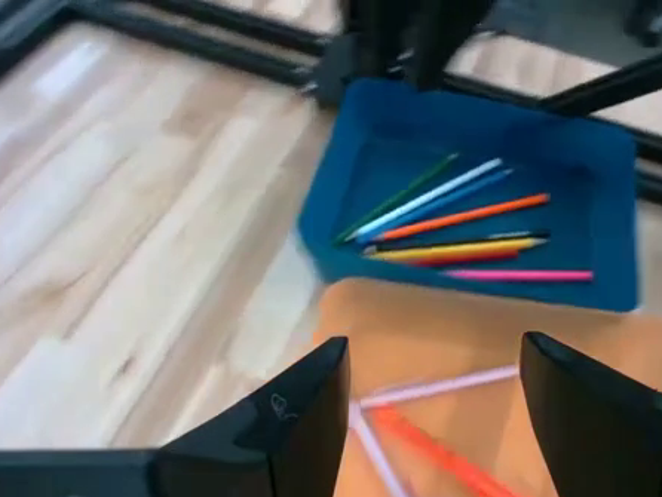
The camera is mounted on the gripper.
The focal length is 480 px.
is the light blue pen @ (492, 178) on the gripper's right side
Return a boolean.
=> True
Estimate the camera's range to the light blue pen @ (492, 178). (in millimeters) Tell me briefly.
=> It's roughly 460 millimetres from the lens.
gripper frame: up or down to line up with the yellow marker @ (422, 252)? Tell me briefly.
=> Move down.
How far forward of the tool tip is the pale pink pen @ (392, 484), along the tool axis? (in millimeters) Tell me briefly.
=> 159 millimetres more.
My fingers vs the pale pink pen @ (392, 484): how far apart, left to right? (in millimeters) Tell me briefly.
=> Probably 8 millimetres to the left.
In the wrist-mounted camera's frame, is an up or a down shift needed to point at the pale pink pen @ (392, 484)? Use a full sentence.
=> Shift down, then it points at the pale pink pen @ (392, 484).
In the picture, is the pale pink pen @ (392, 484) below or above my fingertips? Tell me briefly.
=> The pale pink pen @ (392, 484) appears below the fingertips in the picture.
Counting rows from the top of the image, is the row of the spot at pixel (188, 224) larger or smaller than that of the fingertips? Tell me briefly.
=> The row number is smaller for the spot at pixel (188, 224).
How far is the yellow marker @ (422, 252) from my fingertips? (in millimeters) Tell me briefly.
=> 307 millimetres away.
